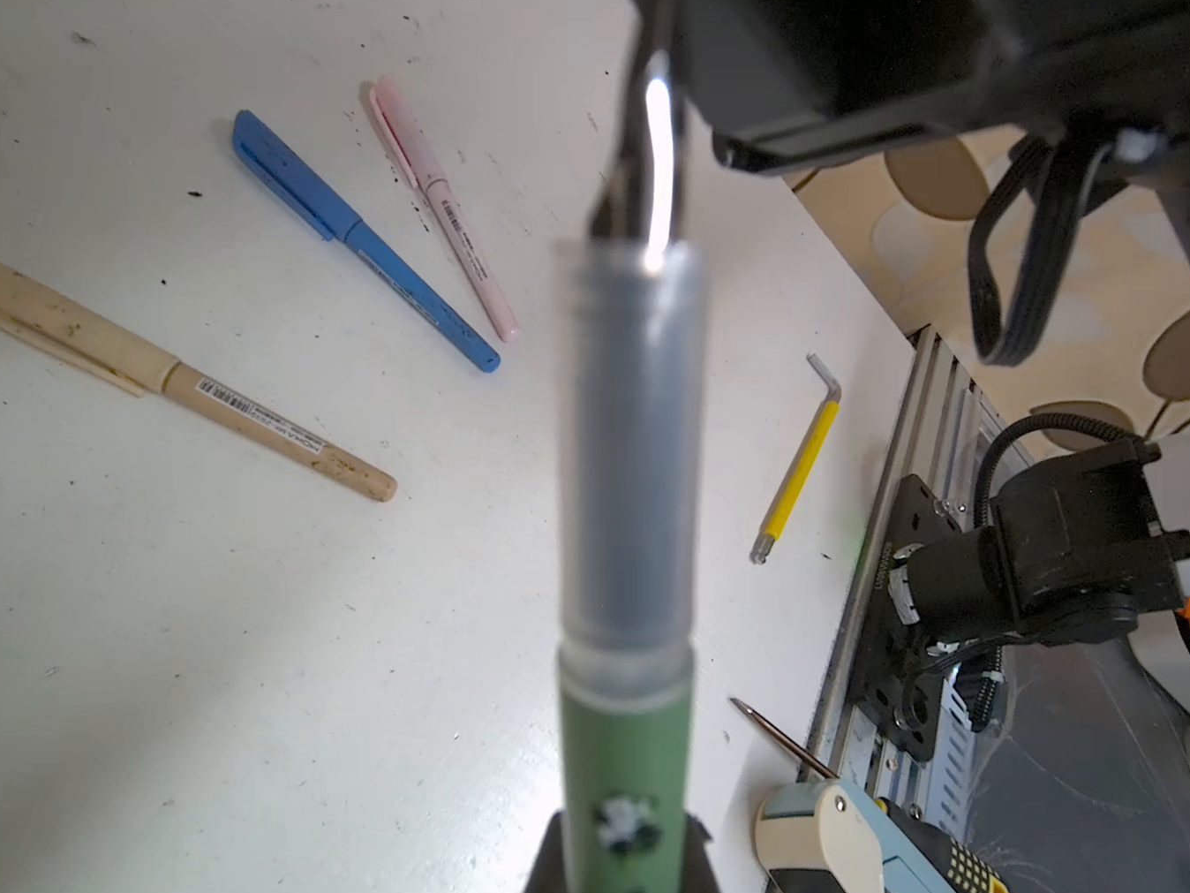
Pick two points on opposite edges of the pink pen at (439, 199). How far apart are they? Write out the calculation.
Actual span ≈ 13.5 cm
Opposite edges: (374, 84), (517, 334)
Apparent span = √((517 − 374)² + (334 − 84)²) = 288 px
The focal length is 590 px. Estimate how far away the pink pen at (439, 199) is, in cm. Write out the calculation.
Depth = focal length × actual span ÷ apparent span = 590 × 13.5 ÷ 288 = 27.7 cm
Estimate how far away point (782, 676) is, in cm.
32.7
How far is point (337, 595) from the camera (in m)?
0.22
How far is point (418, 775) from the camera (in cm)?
21.2
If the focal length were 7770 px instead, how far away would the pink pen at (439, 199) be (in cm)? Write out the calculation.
Depth = focal length × actual span ÷ apparent span = 7770 × 13.5 ÷ 288 = 364.2 cm
